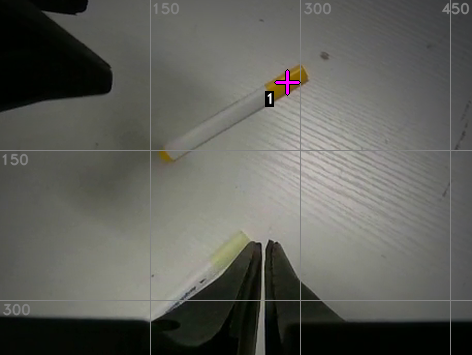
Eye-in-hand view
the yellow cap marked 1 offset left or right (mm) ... right by 10
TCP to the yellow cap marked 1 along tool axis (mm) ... 171
